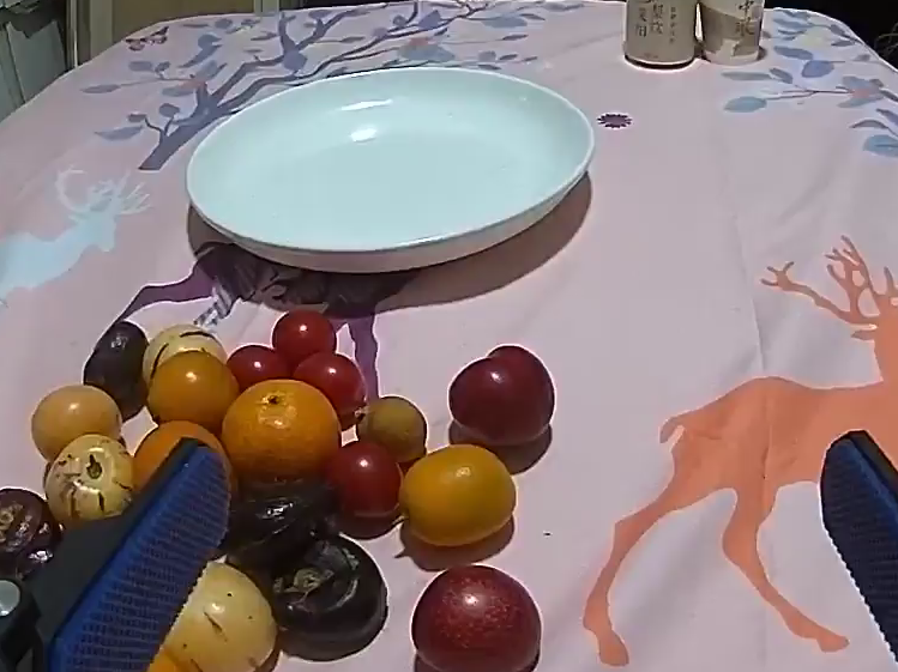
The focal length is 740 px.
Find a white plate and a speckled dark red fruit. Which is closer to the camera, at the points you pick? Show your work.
White plate: at (407, 167), depth ≈ 48.8 cm
Speckled dark red fruit: at (474, 625), depth ≈ 19.2 cm
Comparison: 19.2 < 48.8
Closer: speckled dark red fruit
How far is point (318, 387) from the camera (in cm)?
29.6
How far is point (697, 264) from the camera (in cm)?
39.7
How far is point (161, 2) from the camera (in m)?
1.491
